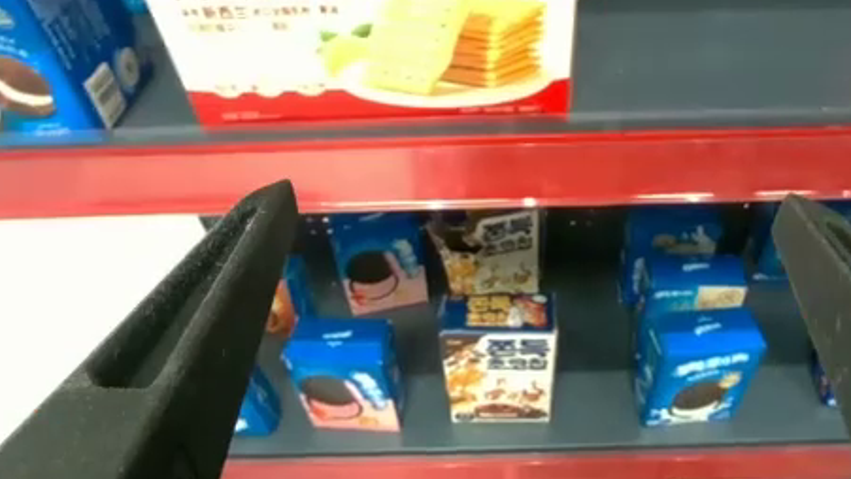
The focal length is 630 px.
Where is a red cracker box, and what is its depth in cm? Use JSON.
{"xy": [350, 8], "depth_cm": 28.1}
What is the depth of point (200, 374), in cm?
8.6
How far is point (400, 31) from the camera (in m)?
0.289
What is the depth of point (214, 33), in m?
0.293
